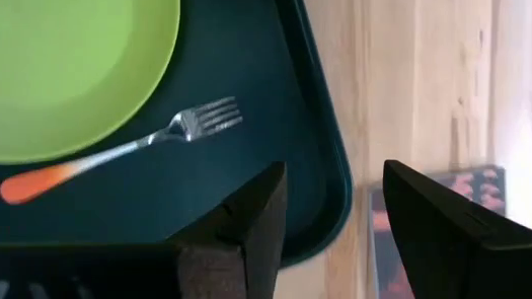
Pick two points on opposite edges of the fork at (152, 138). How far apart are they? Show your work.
True span ≈ 20.5 cm
Edge pixels: (0, 194), (237, 108)
Span in pixels = √((237 - 0)² + (194 - 108)²) = 252 px
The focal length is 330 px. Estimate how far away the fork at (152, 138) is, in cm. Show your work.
Depth = focal length · true span / span in pixels = 330 · 20.5 / 252 = 26.8 cm
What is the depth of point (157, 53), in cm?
27.4
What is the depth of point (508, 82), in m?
0.354
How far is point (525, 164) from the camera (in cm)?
36.2
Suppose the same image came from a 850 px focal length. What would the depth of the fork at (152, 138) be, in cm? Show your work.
Depth = focal length · true span / span in pixels = 850 · 20.5 / 252 = 69.1 cm
